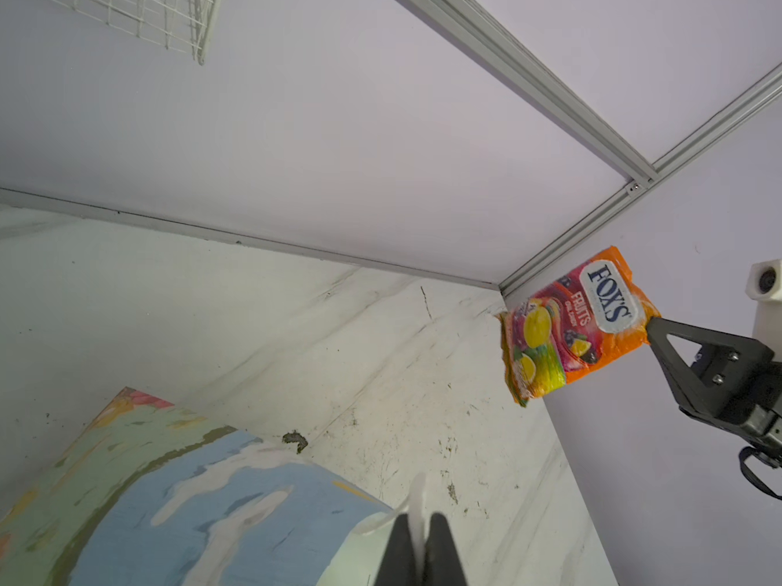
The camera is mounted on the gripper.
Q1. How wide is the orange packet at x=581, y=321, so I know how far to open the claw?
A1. Something like 3.2 inches.

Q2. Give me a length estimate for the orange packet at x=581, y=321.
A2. Estimated 5.2 inches.

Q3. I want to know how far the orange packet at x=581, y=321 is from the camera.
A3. 13.5 inches from the camera.

